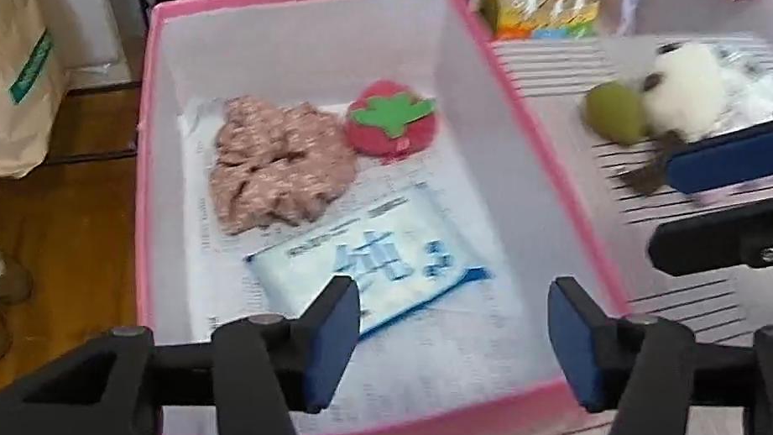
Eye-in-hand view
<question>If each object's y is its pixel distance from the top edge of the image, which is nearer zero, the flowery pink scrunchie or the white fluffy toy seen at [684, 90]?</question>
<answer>The white fluffy toy</answer>
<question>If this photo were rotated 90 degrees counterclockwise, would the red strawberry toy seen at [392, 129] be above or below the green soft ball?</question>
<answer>Below</answer>
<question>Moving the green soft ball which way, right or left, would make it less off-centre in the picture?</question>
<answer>Left</answer>
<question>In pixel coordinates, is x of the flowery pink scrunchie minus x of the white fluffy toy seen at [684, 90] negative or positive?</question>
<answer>Negative</answer>
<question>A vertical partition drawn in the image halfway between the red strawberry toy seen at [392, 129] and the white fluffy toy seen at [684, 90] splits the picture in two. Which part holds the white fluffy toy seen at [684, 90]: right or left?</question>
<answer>Right</answer>
